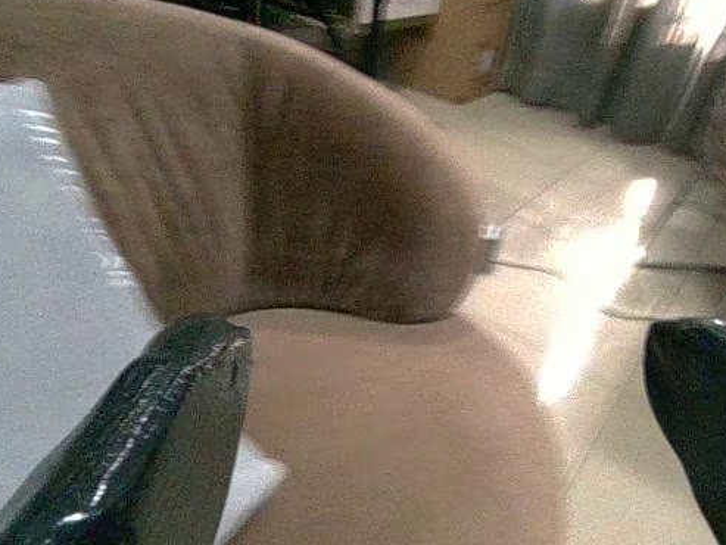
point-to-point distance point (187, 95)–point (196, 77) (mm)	23
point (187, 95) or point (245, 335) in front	point (245, 335)
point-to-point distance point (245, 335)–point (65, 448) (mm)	33
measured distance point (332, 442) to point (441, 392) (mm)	143
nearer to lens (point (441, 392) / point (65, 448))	point (65, 448)
